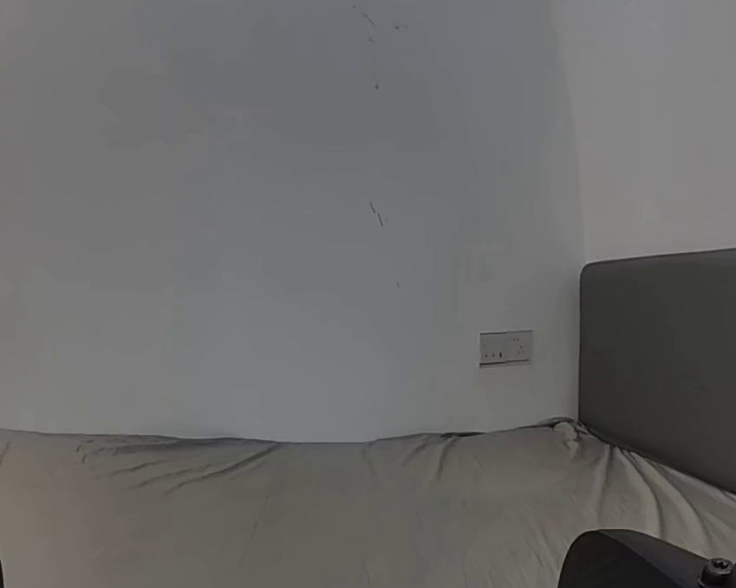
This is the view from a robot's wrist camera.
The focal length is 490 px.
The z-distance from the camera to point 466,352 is 145.2 centimetres.
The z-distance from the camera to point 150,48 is 128.7 centimetres.
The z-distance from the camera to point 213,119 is 132.4 centimetres.
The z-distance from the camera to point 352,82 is 139.2 centimetres.
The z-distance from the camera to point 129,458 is 112.5 centimetres.
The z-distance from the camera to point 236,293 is 133.8 centimetres.
